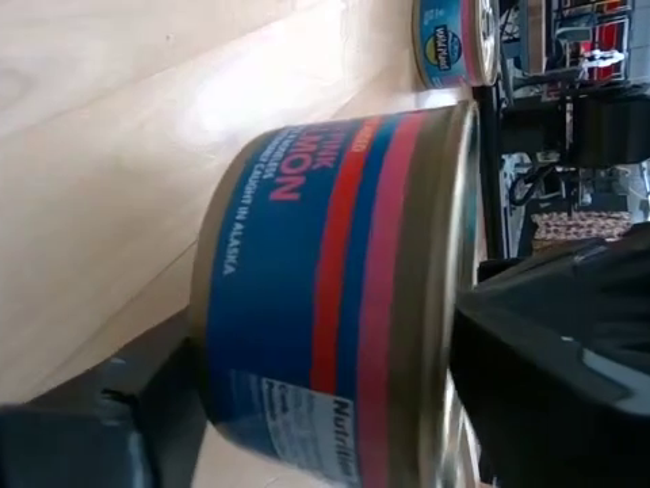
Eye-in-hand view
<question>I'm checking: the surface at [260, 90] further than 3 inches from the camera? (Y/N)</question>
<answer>Y.</answer>
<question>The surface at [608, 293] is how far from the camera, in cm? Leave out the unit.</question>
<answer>14.6</answer>
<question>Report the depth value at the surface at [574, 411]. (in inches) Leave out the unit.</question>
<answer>2.6</answer>
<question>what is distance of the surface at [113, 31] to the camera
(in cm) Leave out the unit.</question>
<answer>10.5</answer>
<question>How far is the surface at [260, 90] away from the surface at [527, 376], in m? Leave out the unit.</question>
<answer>0.129</answer>
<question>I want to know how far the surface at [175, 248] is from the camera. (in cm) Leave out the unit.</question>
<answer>12.5</answer>
